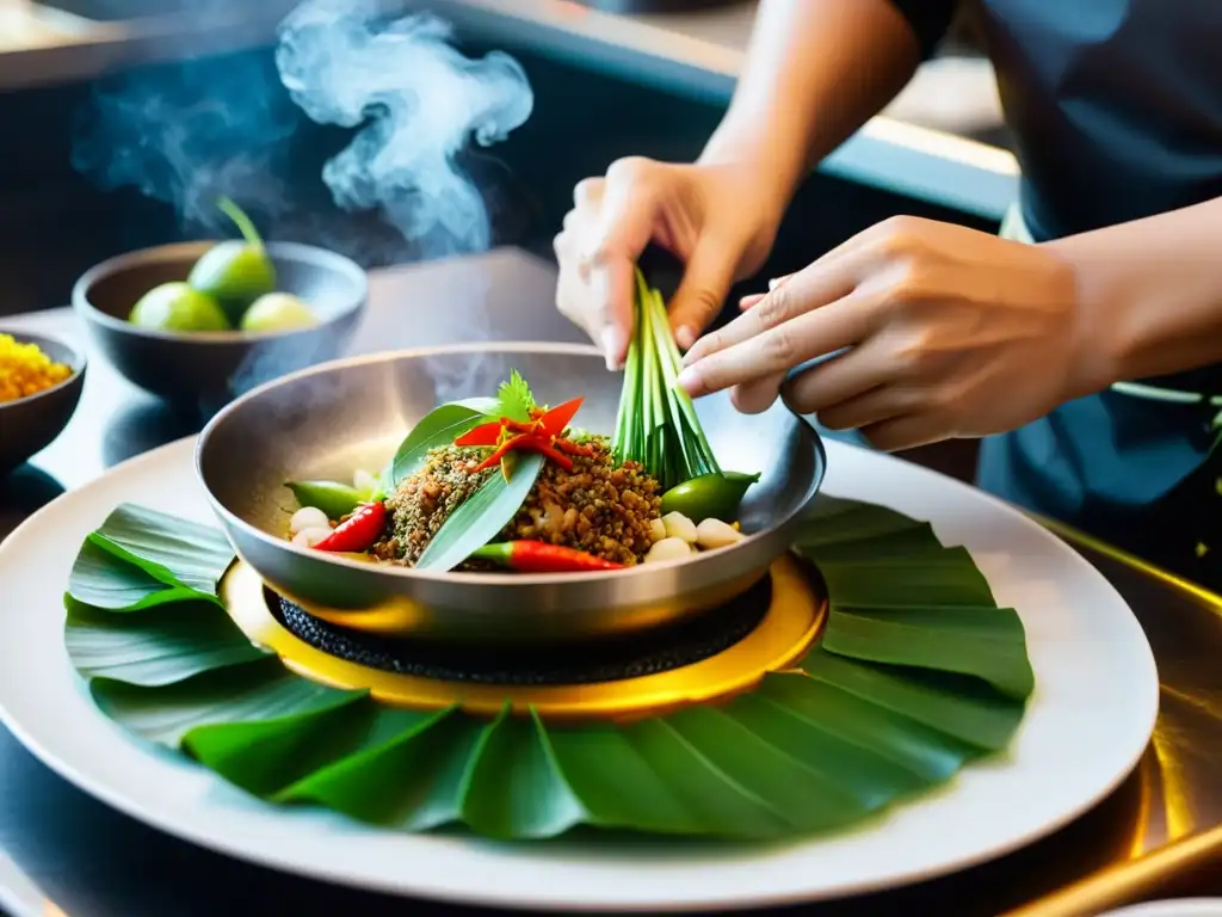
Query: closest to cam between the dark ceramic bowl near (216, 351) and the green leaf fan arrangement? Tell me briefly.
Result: Looks like the green leaf fan arrangement.
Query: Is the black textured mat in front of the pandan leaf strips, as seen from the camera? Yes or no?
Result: yes
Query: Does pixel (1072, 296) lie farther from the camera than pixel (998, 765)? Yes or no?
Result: yes
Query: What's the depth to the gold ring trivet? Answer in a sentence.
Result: The camera is 72.7 centimeters from the gold ring trivet.
